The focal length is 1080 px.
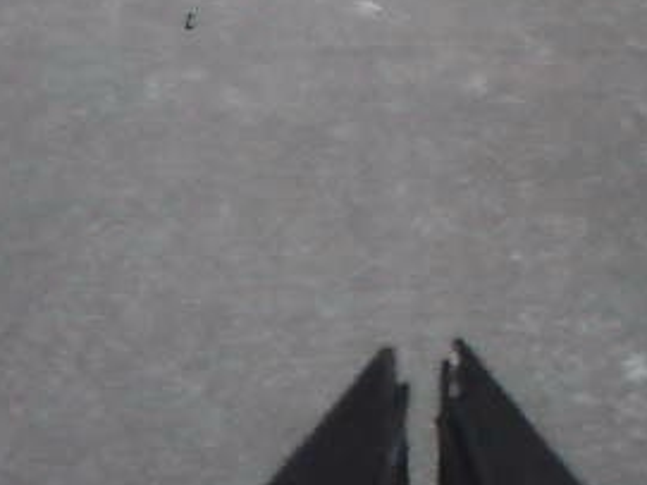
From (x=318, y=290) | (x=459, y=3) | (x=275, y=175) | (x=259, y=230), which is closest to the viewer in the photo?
(x=318, y=290)

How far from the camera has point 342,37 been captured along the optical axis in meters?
0.457

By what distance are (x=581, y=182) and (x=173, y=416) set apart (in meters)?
0.160

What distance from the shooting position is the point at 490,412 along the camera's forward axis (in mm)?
108

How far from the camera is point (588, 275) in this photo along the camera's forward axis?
1.070 feet

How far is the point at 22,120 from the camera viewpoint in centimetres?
40.9

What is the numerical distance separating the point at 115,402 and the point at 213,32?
0.214 metres

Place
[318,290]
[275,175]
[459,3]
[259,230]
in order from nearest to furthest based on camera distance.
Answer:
[318,290], [259,230], [275,175], [459,3]

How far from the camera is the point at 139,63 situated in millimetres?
443

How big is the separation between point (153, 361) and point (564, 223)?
136 millimetres

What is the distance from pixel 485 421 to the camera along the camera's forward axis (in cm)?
10.6

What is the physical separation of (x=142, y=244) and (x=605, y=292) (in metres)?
0.143

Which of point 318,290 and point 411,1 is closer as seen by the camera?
point 318,290

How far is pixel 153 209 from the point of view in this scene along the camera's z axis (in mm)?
362

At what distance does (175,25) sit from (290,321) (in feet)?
0.656

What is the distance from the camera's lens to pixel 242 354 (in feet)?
1.007

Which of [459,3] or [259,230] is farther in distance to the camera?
[459,3]

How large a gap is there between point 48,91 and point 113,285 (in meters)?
0.126

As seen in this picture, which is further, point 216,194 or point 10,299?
point 216,194

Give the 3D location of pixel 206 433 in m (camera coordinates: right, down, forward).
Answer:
(-0.029, 0.048, 0.285)

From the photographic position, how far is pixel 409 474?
0.110 m

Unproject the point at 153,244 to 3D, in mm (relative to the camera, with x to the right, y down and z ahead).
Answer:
(-53, 0, 347)

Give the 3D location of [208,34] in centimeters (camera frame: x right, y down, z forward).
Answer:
(-4.9, -8.9, 46.2)
